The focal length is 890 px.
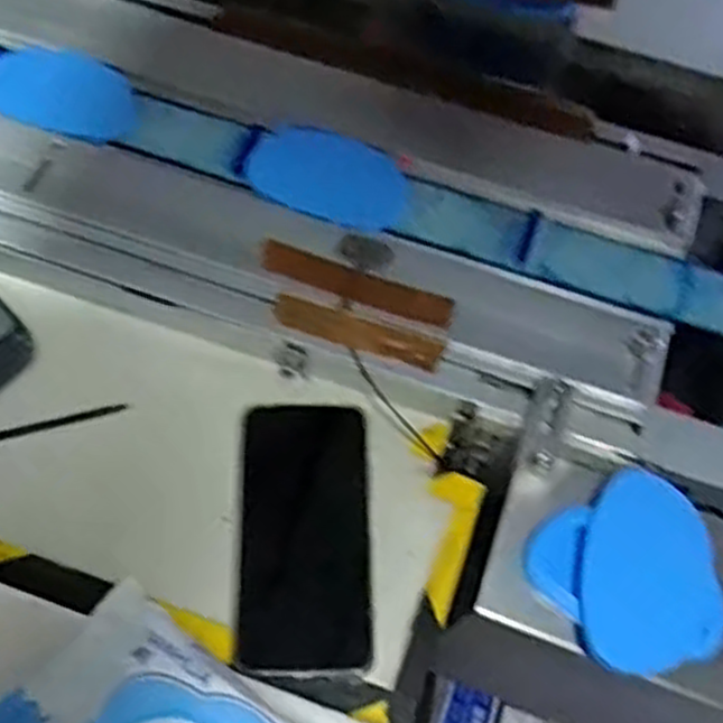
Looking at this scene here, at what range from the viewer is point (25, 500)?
1.722ft

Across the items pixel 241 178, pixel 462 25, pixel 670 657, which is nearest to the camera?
pixel 670 657

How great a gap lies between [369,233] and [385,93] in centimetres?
11.7

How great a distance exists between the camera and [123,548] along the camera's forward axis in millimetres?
518

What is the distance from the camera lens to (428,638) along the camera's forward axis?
50.2 centimetres

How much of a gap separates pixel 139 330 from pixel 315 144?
173mm

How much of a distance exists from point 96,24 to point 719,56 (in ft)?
1.959

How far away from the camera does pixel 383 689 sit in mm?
489

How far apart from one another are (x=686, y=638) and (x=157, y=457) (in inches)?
12.47

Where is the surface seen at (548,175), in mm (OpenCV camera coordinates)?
(128, -127, 638)

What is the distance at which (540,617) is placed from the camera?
475mm

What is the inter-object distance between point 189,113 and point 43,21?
135 mm

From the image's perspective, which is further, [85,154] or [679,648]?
[85,154]

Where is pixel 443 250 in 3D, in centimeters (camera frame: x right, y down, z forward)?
(5.3, -7.2, 59.7)

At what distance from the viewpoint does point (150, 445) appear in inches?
21.44

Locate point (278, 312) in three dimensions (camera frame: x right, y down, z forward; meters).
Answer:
(-0.053, -0.031, 0.570)

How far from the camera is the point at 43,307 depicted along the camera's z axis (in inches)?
22.14

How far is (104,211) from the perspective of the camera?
0.588 meters

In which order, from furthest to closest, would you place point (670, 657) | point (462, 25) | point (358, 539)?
point (462, 25), point (358, 539), point (670, 657)

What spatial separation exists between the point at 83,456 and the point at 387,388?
19.3 centimetres

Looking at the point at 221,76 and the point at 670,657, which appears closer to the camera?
the point at 670,657

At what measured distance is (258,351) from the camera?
56.7 cm
